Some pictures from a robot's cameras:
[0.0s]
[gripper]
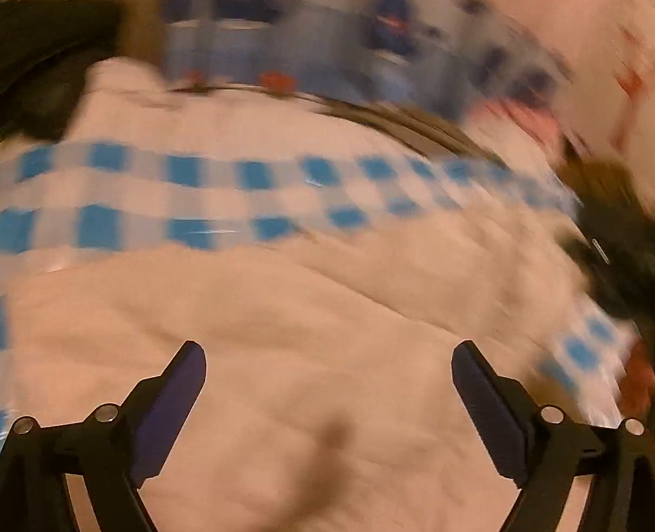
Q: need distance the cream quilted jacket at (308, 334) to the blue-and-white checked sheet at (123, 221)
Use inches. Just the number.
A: 9.2
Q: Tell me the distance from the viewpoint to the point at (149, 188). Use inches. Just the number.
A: 14.2
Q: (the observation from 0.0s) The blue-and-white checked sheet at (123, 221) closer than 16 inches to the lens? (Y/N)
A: Y
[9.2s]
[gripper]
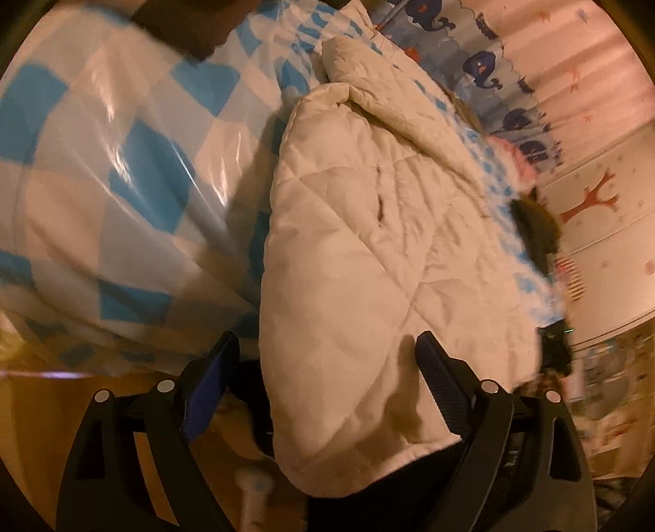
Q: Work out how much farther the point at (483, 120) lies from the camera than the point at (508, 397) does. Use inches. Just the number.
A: 38.9
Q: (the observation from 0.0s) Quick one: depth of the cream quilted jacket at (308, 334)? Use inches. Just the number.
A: 11.3
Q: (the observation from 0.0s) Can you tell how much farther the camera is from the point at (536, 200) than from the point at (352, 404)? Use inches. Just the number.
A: 18.6
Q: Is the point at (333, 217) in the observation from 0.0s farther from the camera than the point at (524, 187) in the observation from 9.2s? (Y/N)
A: N
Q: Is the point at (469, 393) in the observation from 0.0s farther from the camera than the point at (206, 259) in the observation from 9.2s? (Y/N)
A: N
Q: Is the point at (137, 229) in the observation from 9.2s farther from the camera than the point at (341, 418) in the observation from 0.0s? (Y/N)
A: N
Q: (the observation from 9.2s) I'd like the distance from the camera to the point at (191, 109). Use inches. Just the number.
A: 4.6
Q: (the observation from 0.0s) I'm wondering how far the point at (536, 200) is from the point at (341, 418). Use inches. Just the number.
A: 30.0
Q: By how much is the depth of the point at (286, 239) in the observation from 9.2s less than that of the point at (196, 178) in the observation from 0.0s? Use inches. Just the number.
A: 11.6
